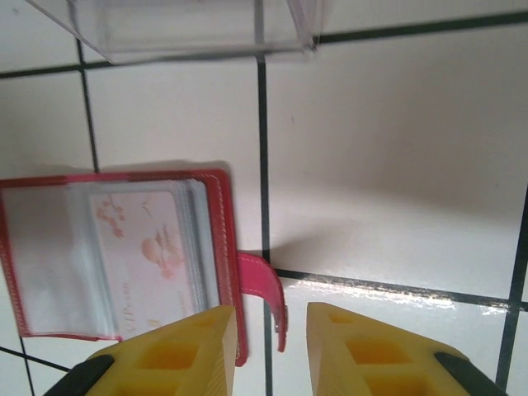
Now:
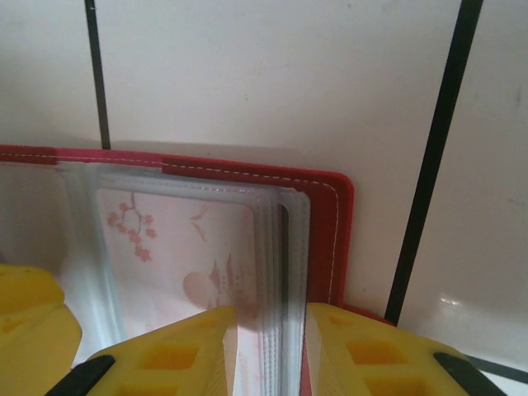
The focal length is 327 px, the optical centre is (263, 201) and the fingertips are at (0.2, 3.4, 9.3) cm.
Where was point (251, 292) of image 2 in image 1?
[178, 244]
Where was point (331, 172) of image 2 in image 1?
[214, 169]
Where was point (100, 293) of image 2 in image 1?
[92, 262]
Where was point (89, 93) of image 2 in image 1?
[84, 137]
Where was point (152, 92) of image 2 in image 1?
[121, 134]
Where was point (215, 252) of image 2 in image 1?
[157, 223]
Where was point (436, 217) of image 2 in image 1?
[273, 185]
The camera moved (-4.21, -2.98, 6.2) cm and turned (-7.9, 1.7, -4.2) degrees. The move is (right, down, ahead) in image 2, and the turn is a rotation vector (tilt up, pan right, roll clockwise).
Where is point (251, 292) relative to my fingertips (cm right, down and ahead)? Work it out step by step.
Same point in image 1: (178, 244)
Lens distortion: small
Corrected for the turn = (178, 244) rotated by (7.9, -1.7, 4.2) degrees = (167, 192)
Shift in y = 192 - 292 = -100 px
Pixels from centre = 192 - 201 = -9 px
Depth = (focal length · move down - pixels from centre · move ahead) / shift = (327 · (-2.98) - (-9) · 6.2) / (-100) = (-974.46 - (-55.8)) / (-100) = -918.66 / (-100) = 9.2 cm
Right of the camera = (x - centre x) · depth / focal length = (251 - 263) · 9.2 / 327 = -0.3 cm
Down from the camera = (y - centre y) · depth / focal length = (292 - 201) · 9.2 / 327 = 2.6 cm
From the fingertips = (right, down, depth) - fingertips = (-0.3, 2.6, 9.2) - (0.2, 3.4, 9.3) = (-0.5, -0.8, -0.1) cm
Between the fingers? yes
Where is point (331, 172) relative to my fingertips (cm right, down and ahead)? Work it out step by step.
Same point in image 1: (214, 169)
Lens distortion: small
Corrected for the turn = (214, 169) rotated by (7.9, -1.7, 4.2) degrees = (207, 118)
Shift in x = 207 - 331 = -124 px
Pixels from centre = 207 - 263 = -56 px
Depth = (focal length · move right - pixels from centre · move ahead) / shift = (327 · (-4.21) - (-56) · 6.2) / (-124) = (-1376.67 - (-347.2)) / (-124) = -1029.47 / (-124) = 8.3 cm
Right of the camera = (x - centre x) · depth / focal length = (331 - 263) · 8.3 / 327 = 1.7 cm
Down from the camera = (y - centre y) · depth / focal length = (172 - 201) · 8.3 / 327 = -0.7 cm
From the fingertips = (right, down, depth) - fingertips = (1.7, -0.7, 8.3) - (0.2, 3.4, 9.3) = (1.5, -4.1, -1.0) cm
Between the fingers? no
